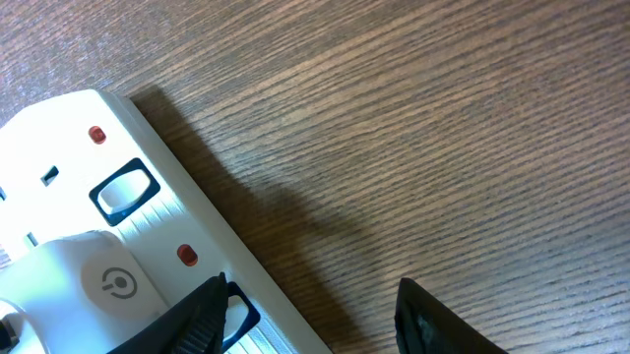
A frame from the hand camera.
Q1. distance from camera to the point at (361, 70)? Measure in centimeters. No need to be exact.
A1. Maybe 11 centimeters.

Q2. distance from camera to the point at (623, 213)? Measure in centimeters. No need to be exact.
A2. Maybe 9 centimeters.

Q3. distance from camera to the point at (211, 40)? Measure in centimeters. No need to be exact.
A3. Maybe 12 centimeters.

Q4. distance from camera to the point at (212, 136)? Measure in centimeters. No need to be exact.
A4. Maybe 12 centimeters.

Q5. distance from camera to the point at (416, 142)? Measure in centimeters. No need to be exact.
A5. Maybe 11 centimeters.

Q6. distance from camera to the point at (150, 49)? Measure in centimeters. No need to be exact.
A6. Maybe 13 centimeters.

